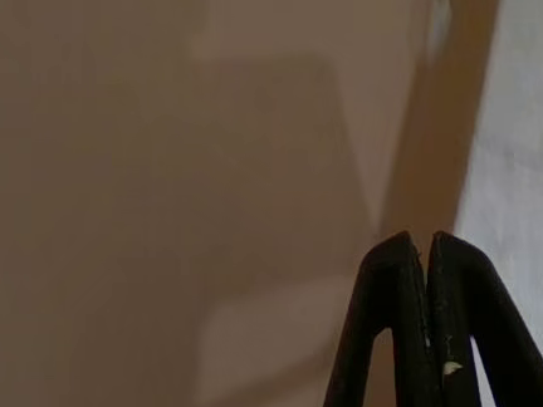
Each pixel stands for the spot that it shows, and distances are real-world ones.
The Euclidean distance from the point at <524, 111> to the point at <389, 128> measures 128 mm.
Along the camera's viewing axis, the point at <82, 177> is 198 mm out.
Comparing the point at <33, 35> with the point at <524, 111>, the object at greater depth is the point at <524, 111>.
